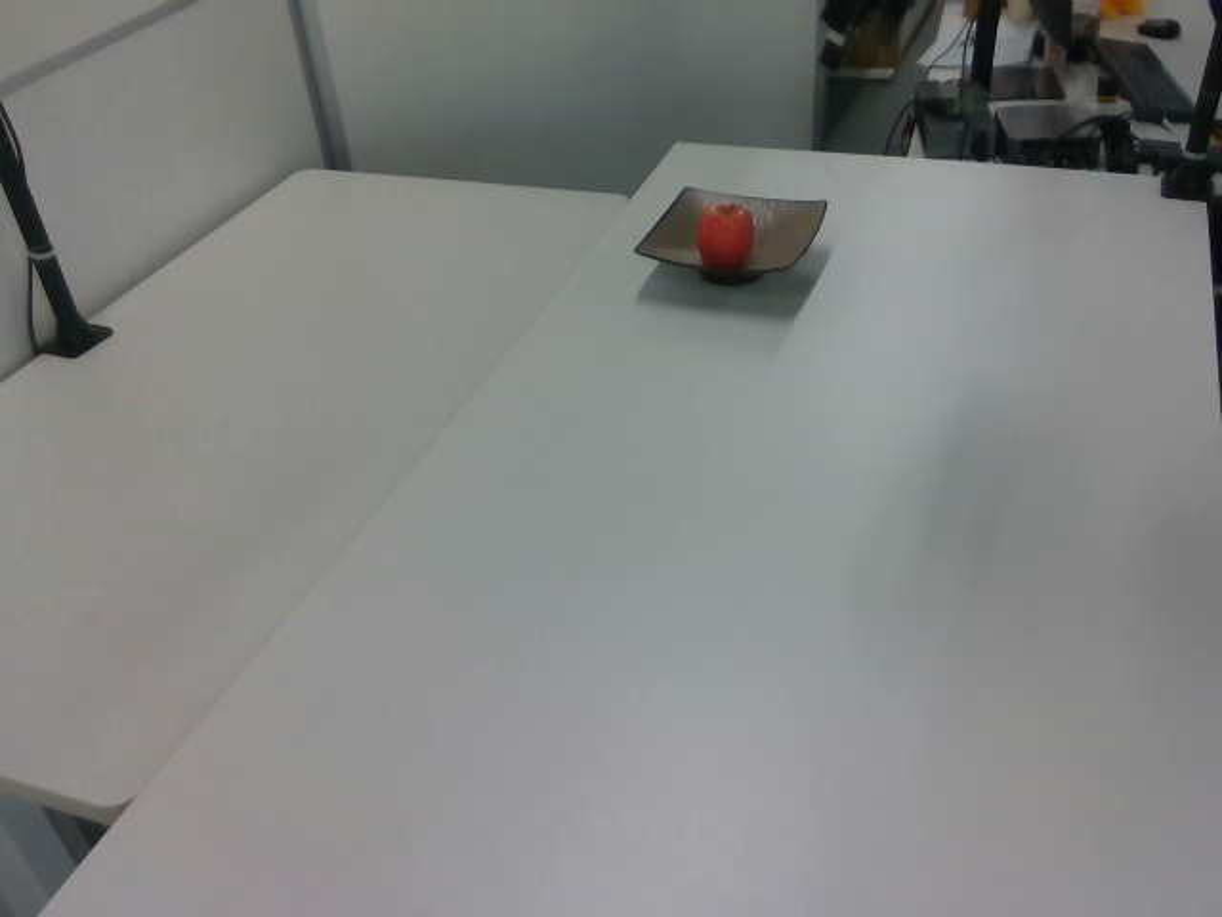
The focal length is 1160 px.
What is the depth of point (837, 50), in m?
1.050
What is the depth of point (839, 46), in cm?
104.7
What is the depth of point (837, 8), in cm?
103.6
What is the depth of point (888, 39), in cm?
112.0
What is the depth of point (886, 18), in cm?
111.2
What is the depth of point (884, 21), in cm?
111.5
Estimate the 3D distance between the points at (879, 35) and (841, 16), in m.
0.121
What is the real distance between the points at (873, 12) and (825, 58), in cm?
5.7
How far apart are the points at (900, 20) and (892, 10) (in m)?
0.012
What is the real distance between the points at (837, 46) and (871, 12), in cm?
4.0
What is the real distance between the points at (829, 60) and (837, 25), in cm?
4.4
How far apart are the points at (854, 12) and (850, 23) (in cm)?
1.1
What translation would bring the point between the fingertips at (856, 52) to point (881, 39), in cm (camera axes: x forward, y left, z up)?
2.5, -2.9, 2.2
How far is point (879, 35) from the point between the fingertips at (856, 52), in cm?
4.4
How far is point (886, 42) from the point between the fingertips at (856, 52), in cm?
4.4
